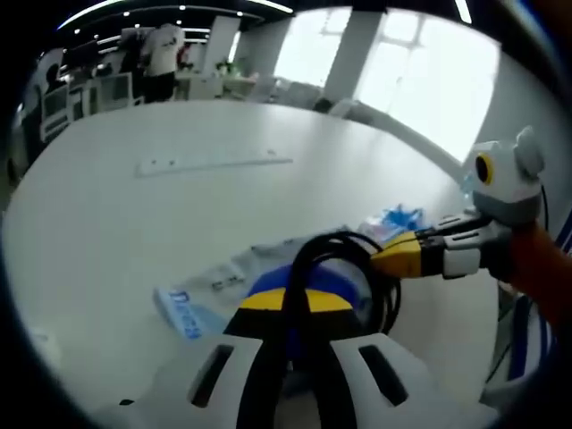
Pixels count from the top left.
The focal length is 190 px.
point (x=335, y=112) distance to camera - 114.6 cm.
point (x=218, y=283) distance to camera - 13.3 cm.
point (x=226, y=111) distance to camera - 57.4 cm.
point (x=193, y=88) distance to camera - 201.0 cm.
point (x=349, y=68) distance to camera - 217.4 cm.
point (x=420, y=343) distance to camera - 13.4 cm.
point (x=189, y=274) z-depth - 14.2 cm.
